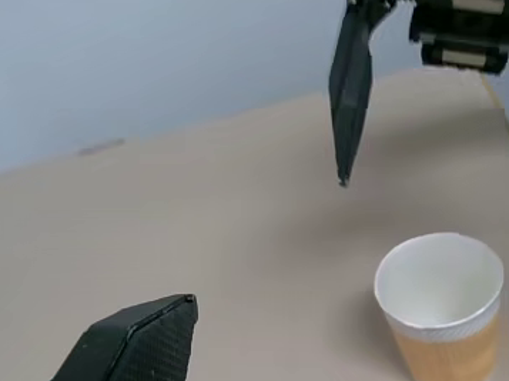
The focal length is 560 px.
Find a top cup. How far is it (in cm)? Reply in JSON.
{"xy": [438, 281], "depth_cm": 33.7}
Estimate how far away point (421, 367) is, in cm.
33.1
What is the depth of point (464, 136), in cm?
52.0
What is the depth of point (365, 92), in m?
0.254
